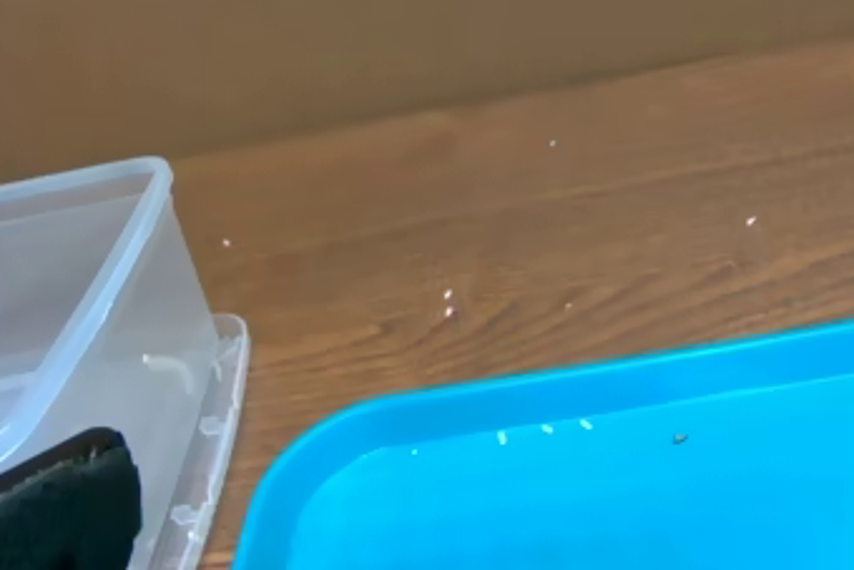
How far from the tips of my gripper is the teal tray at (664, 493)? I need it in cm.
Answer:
21.0 centimeters in a straight line.
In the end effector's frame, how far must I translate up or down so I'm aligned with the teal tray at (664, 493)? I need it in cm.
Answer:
It's 15.0 centimeters down in the gripper's frame.
